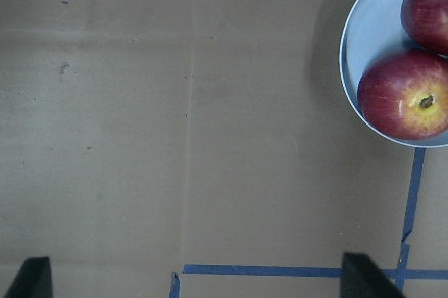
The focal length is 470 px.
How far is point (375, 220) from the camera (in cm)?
48.5
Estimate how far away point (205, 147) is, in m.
0.468
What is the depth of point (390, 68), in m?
0.402
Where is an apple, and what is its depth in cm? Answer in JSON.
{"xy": [411, 90], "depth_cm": 38.8}
